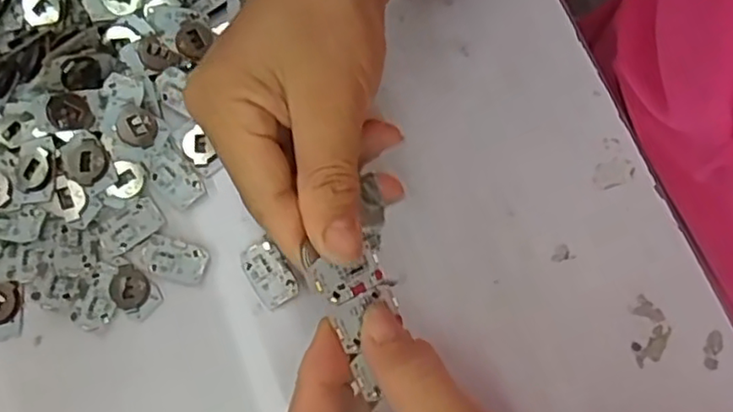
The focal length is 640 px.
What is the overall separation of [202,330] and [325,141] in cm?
12.3

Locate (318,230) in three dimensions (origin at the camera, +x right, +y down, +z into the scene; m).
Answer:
(-0.017, 0.009, 0.226)

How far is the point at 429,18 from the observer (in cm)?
32.8

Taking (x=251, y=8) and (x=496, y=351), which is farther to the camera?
(x=496, y=351)

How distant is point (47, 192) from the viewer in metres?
0.288

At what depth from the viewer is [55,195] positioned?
0.289 m

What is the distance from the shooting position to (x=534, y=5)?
33.9 centimetres

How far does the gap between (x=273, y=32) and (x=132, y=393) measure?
0.580 feet

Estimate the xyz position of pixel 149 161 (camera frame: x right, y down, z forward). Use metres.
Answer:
(-0.103, -0.021, 0.305)

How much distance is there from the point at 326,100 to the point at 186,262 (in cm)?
11.8

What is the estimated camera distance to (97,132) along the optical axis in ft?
0.985

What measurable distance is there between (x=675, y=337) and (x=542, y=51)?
0.512ft

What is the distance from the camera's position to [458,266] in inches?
11.95

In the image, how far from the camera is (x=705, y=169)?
26.6cm

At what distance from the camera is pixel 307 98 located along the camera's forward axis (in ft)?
0.730

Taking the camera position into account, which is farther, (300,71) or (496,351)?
(496,351)

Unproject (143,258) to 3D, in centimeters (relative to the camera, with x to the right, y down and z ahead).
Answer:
(-10.3, 2.4, 29.6)

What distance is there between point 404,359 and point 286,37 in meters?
0.116

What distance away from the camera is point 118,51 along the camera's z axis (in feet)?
1.032

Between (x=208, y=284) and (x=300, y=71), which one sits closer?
(x=300, y=71)

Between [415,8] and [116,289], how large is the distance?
19.9cm
